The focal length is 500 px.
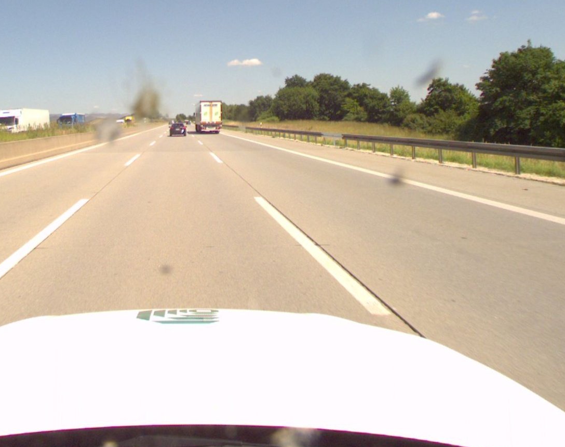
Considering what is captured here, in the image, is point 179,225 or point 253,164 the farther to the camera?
point 253,164

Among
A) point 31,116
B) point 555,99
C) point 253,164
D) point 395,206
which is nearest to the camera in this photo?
point 395,206

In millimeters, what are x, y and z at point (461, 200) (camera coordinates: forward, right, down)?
(10380, 3158, -501)

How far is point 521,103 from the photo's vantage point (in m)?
57.6

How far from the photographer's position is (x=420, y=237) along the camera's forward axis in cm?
718

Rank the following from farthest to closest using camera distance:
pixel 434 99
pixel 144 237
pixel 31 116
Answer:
pixel 434 99, pixel 31 116, pixel 144 237

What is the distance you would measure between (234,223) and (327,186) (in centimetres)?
479

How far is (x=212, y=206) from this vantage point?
30.1 ft

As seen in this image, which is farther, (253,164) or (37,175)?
(253,164)

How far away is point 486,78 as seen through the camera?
6403 centimetres

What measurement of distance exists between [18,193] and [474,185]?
10268mm

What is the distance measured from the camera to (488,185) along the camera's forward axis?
12546 millimetres

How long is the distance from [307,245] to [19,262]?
11.6 ft

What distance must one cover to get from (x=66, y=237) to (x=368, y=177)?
9204 millimetres

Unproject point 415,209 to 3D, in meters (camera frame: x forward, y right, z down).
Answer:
(9.33, 2.11, -0.31)

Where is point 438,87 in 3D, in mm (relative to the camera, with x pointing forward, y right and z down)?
(80039, 22506, -20494)

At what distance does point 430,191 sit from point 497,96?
5661 cm

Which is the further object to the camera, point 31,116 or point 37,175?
point 31,116

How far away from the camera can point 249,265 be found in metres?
5.62

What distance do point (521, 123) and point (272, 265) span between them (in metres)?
58.0

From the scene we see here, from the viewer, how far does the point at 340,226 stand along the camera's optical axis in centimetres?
767

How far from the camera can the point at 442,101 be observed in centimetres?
7703

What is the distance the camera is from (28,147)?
1882cm
